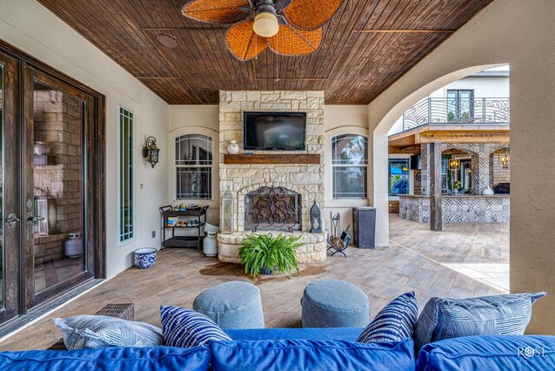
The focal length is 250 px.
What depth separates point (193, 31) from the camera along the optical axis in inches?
111

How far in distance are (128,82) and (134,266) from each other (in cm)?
294

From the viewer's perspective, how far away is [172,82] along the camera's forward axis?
4.27 m

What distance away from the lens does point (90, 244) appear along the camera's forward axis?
10.8 feet

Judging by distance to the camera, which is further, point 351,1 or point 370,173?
point 370,173

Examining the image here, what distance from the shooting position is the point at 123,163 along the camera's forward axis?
3.90 meters

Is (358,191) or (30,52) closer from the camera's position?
(30,52)

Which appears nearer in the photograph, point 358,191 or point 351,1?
point 351,1

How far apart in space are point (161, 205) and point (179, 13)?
3696 mm

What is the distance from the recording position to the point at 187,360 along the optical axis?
796 millimetres

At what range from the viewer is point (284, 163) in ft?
15.3

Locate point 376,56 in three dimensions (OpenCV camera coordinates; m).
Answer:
(1.36, -1.77, 3.41)

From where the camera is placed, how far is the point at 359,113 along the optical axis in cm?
558

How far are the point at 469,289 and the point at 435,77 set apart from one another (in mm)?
2720

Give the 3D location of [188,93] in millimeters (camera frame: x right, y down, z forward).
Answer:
(-1721, -1774, 4810)

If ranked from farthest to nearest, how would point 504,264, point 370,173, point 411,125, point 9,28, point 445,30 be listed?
point 411,125
point 370,173
point 504,264
point 445,30
point 9,28

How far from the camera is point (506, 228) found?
708 cm

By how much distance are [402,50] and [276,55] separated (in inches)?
65.4

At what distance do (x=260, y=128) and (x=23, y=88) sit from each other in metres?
3.07

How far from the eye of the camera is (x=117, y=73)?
3.68 meters

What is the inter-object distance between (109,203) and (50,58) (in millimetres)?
1828

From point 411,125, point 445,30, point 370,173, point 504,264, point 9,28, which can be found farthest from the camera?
point 411,125

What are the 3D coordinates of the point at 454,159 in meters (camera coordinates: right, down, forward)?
(7.90, -1.15, 11.10)
